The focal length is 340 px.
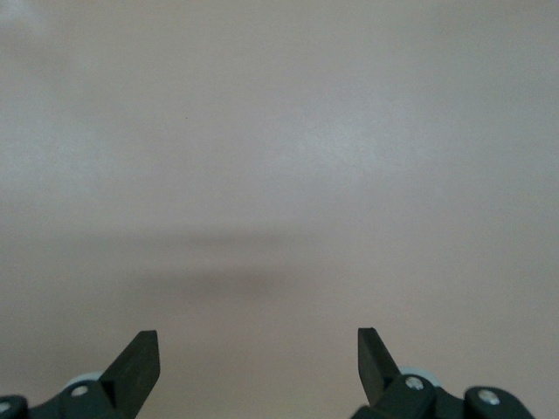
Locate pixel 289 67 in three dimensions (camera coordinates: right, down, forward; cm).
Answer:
(1.3, -24.6, 57.8)

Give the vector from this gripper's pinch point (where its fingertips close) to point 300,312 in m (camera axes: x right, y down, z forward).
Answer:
(0.044, 0.127, 0.453)

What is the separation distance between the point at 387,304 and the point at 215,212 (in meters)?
0.352

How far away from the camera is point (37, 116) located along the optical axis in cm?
59.9

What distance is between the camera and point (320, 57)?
575mm

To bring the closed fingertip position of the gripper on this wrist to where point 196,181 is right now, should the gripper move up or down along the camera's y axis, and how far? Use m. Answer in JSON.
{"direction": "up", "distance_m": 0.113}

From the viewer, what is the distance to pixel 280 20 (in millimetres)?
572

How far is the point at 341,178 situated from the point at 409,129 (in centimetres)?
14.4

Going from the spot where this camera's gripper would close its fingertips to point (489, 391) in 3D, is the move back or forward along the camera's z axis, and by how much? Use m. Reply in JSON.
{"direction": "back", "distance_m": 0.068}

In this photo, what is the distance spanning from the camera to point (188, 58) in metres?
0.582

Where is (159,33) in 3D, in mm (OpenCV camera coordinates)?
(-212, -307, 581)

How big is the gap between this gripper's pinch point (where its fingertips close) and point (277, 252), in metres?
0.445

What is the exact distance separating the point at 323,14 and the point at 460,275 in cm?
51.5

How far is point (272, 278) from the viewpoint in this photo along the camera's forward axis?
613mm

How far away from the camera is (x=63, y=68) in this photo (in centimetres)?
59.1

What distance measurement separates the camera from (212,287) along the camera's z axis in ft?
2.025

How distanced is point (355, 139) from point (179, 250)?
371 mm

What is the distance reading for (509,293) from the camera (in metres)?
0.602

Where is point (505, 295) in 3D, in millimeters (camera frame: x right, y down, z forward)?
(403, 153, 603)

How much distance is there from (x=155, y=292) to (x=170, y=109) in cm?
33.2

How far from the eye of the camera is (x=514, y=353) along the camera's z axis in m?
0.611

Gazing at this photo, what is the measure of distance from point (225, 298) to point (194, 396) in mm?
202
